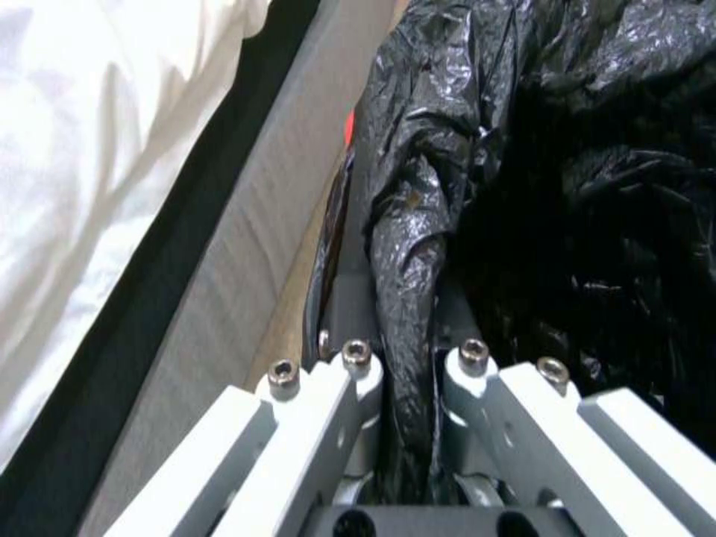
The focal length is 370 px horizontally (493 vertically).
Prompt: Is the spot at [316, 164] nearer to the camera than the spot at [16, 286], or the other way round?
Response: spot at [16, 286]

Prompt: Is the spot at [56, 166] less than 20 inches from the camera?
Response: Yes.

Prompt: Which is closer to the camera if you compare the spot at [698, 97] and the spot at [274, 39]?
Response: spot at [698, 97]

